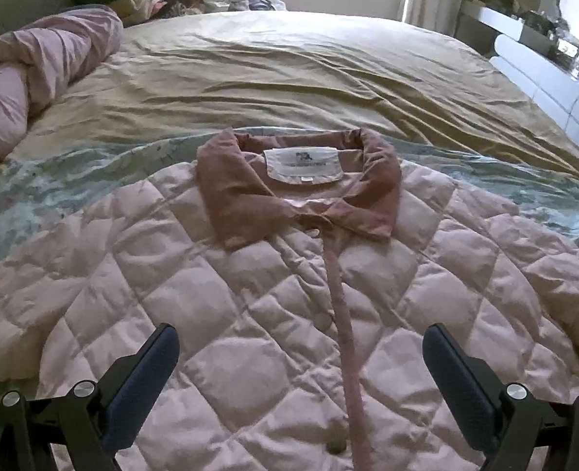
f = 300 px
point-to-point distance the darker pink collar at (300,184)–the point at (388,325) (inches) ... 7
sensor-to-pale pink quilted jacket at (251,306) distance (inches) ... 9
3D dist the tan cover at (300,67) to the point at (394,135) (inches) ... 12
